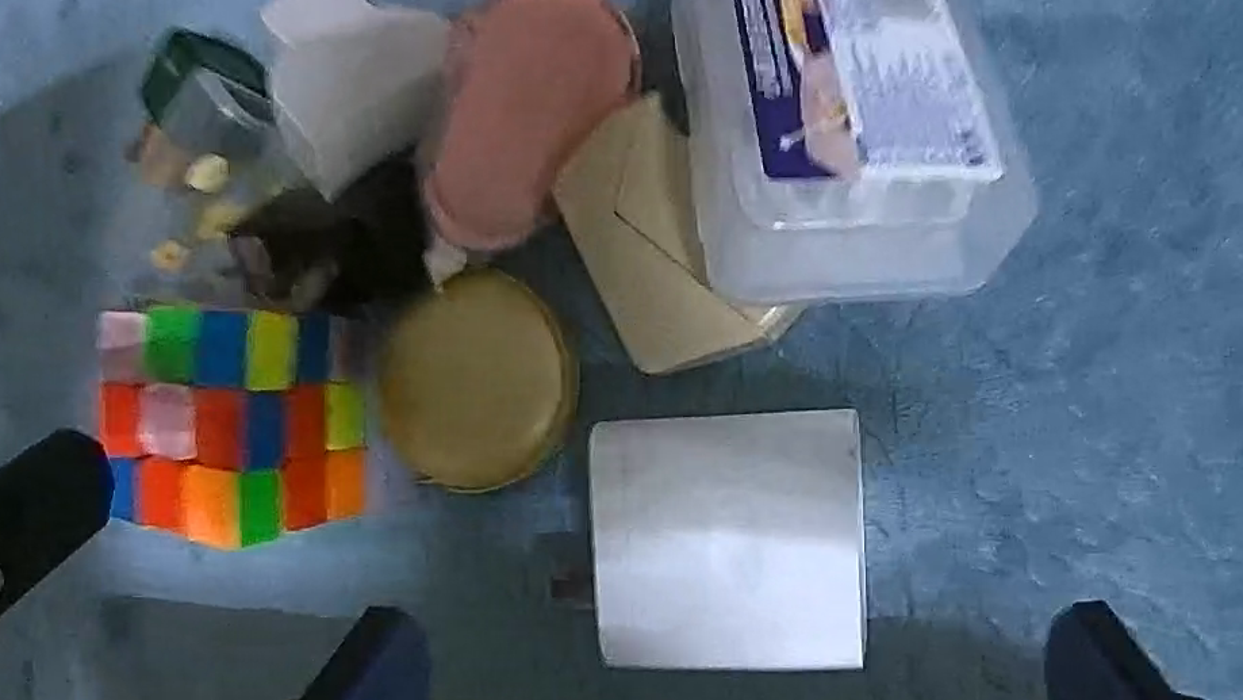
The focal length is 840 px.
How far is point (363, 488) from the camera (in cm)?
20.4
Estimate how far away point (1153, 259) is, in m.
0.17
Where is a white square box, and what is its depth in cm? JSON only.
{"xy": [722, 523], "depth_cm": 16.1}
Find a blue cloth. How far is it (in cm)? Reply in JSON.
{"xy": [1234, 400], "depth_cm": 17.0}
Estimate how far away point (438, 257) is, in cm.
18.2
